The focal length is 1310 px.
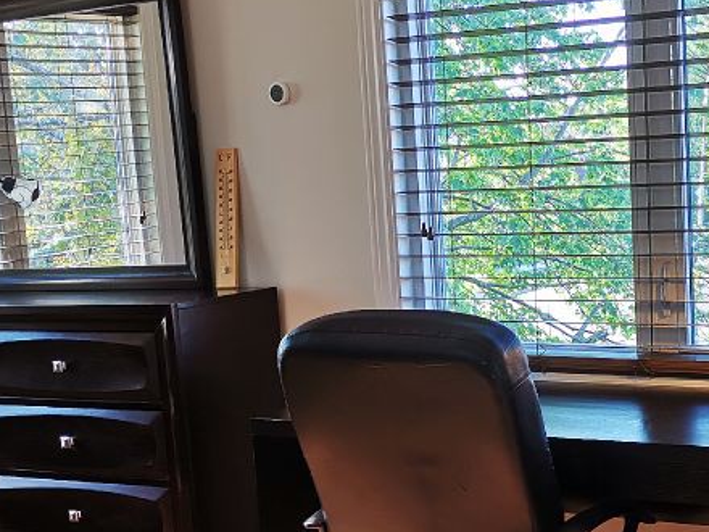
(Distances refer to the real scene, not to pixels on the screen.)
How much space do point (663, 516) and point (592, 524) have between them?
26 centimetres

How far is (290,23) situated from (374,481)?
1.56 m

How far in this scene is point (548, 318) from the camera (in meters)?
3.24

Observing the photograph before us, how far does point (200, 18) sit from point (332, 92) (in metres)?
0.48

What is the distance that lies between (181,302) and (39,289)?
29.8 inches

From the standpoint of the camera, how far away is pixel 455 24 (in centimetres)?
332

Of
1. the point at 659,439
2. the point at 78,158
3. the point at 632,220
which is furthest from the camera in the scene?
the point at 78,158

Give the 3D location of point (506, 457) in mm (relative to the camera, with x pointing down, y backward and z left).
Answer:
(330, -2244, -262)

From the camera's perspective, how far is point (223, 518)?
11.4 feet

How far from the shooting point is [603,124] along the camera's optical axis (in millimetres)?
3094

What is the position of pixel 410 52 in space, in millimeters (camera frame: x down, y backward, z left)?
(-546, -3413, -147)

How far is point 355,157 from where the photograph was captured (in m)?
3.48

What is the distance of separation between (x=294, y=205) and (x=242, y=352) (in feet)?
1.37

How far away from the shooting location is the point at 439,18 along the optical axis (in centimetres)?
336

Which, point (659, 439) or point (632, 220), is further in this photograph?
point (632, 220)

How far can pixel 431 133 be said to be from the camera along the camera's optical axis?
11.2 feet

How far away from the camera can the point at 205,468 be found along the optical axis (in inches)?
134

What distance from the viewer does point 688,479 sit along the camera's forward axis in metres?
2.40

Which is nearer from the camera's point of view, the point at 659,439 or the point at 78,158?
the point at 659,439

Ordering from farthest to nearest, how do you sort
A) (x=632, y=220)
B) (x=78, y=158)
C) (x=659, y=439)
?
(x=78, y=158) > (x=632, y=220) > (x=659, y=439)

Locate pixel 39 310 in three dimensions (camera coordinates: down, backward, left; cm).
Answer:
(12, -352, 80)

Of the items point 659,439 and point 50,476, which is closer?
point 659,439

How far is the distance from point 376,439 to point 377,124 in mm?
1267
